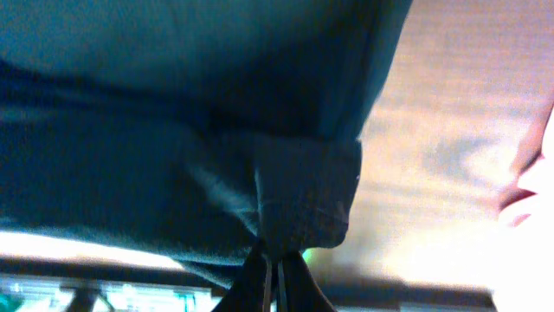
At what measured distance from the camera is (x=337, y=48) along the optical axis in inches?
5.34

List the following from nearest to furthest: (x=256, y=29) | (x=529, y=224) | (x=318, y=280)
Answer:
1. (x=256, y=29)
2. (x=529, y=224)
3. (x=318, y=280)

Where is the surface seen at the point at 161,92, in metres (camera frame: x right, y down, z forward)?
(-0.063, -0.035, 0.157)

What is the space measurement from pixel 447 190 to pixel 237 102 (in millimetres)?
162

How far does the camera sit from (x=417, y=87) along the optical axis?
152 millimetres

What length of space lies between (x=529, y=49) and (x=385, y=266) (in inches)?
8.43

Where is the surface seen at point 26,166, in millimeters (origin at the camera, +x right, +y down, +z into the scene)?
(-151, 7, 169)

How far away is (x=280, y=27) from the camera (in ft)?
0.425

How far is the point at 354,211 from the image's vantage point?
224mm

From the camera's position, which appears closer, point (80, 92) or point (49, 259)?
point (80, 92)

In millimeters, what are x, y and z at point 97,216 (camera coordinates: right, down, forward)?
(-112, 39, 176)

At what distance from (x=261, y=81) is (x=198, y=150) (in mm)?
54

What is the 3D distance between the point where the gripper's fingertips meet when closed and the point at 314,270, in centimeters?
21.8

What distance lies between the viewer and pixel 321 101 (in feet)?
0.504

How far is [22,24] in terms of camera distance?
5.32 inches

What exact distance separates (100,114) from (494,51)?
0.214 meters

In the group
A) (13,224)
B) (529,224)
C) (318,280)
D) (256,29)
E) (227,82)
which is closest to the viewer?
(256,29)

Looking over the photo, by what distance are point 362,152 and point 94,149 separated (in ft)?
0.546

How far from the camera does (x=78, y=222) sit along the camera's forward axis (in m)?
0.178

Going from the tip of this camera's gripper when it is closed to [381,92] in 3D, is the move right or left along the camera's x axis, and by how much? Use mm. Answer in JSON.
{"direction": "right", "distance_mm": 59}

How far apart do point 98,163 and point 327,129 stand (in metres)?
0.140

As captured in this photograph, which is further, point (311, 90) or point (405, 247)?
point (405, 247)

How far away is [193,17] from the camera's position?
0.129 meters

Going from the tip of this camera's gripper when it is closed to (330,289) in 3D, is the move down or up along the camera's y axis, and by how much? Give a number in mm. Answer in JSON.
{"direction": "down", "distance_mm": 117}

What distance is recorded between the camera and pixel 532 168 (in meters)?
0.180

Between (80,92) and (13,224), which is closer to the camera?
(80,92)

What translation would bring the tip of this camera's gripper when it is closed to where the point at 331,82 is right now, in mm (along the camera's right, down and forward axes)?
(30, -72, 52)
